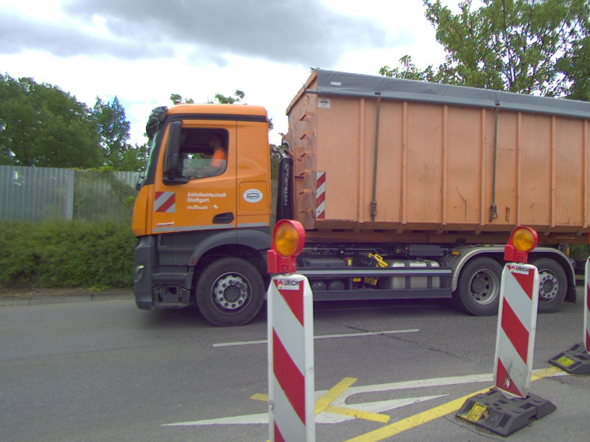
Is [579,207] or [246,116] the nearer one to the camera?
[246,116]

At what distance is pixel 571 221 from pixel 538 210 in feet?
2.70

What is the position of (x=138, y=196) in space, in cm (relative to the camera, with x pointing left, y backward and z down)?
(381, -1099, -58)

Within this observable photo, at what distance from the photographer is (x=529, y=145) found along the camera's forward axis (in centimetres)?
756

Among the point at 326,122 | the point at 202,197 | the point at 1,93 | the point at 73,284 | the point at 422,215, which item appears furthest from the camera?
the point at 1,93

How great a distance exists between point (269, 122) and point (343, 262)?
238 centimetres

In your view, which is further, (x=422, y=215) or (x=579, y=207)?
(x=579, y=207)

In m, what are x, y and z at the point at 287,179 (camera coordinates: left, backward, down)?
(0.10, -6.66, -0.62)

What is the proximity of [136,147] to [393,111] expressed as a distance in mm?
32227

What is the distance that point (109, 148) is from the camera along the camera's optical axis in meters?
35.5

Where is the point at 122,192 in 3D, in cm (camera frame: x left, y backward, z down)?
(416, -1093, -67)

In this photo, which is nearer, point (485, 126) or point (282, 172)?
point (282, 172)

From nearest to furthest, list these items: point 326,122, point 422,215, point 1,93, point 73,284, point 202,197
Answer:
point 202,197 < point 422,215 < point 326,122 < point 73,284 < point 1,93

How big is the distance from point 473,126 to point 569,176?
2242mm

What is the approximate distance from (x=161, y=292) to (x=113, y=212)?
8.56 feet

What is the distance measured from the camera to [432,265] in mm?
7104

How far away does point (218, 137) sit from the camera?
8360mm

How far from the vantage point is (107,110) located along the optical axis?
35.5 meters

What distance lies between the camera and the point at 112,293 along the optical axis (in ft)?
28.0

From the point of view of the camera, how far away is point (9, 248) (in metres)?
9.05

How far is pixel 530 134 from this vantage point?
7.56 metres

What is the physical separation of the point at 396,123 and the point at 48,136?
25375mm

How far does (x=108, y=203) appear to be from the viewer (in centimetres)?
1085
